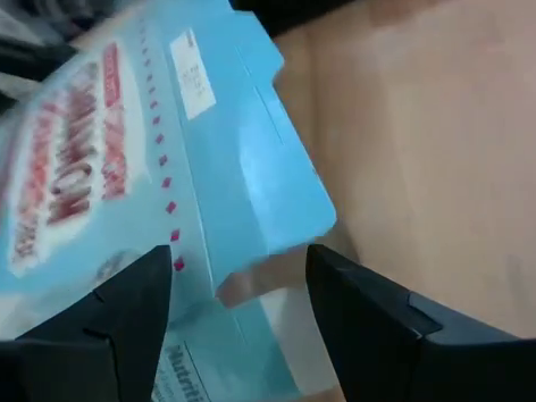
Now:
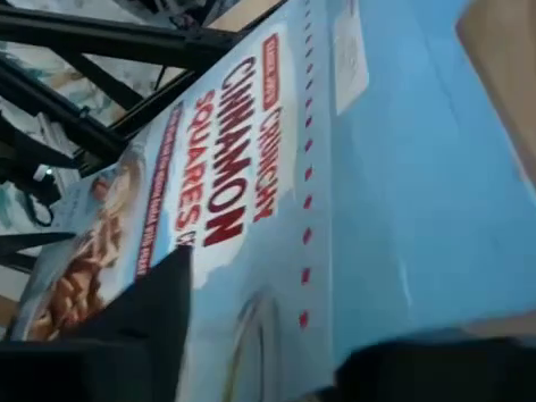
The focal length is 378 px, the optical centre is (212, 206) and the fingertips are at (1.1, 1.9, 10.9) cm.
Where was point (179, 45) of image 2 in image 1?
[30, 59]
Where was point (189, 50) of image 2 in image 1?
[39, 64]
